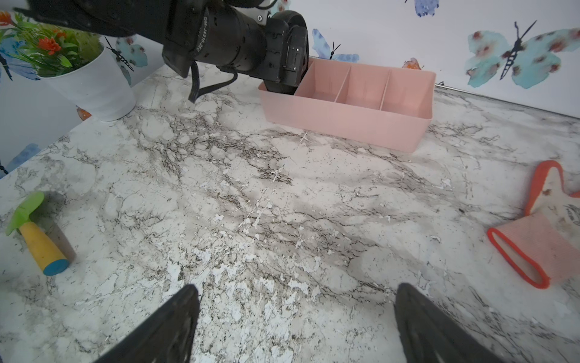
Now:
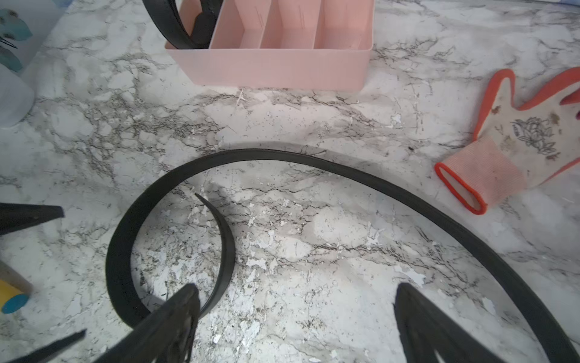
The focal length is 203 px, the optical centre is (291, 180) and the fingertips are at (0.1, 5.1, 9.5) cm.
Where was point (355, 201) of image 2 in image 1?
[405, 247]
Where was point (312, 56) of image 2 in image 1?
[378, 116]
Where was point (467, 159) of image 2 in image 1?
[522, 231]
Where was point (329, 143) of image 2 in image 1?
[381, 189]
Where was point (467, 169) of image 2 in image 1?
[523, 240]
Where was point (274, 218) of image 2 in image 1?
[322, 245]
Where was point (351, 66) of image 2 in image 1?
[409, 130]
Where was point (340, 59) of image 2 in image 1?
[401, 122]
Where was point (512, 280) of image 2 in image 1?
out of view
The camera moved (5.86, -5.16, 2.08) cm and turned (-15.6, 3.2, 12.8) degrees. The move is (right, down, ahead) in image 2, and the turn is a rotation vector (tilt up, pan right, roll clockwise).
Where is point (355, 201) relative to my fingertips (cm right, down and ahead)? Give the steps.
Match in image 1: (405, 247)
Lens distortion: small
Corrected for the turn = (405, 247) rotated by (15.6, -3.2, -12.8) degrees = (392, 165)
Parallax in x = 392 - 355 = 37 px
Pixels from centre = 392 - 291 = 101 px
Depth = (focal length * move right - pixels from centre * move ahead) / parallax = (203 * 5.86 - 101 * 2.08) / 37 = (1189.58 - 210.08) / 37 = 979.5 / 37 = 26.5 cm
Right of the camera = (x - centre x) * depth / focal length = (355 - 291) * 26.5 / 203 = 8.4 cm
Down from the camera = (y - centre y) * depth / focal length = (201 - 180) * 26.5 / 203 = 2.7 cm
Offset = (right, down, depth) - fingertips = (8.4, 2.7, 26.5) - (0.1, 5.1, 9.5) = (8.3, -2.4, 17.0) cm
Between the fingers? no
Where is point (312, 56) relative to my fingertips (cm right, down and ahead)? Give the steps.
Match in image 1: (378, 116)
Lens distortion: small
Corrected for the turn = (378, 116) rotated by (15.6, -3.2, -12.8) degrees = (352, 30)
Parallax in x = 352 - 312 = 40 px
Pixels from centre = 352 - 291 = 61 px
Depth = (focal length * move right - pixels from centre * move ahead) / parallax = (203 * 5.86 - 61 * 2.08) / 40 = (1189.58 - 126.88) / 40 = 1062.7 / 40 = 26.6 cm
Right of the camera: about 2.8 cm
Down from the camera: about -15.2 cm
Offset = (right, down, depth) - fingertips = (2.8, -15.2, 26.6) - (0.1, 5.1, 9.5) = (2.7, -20.3, 17.1) cm
Between the fingers? no
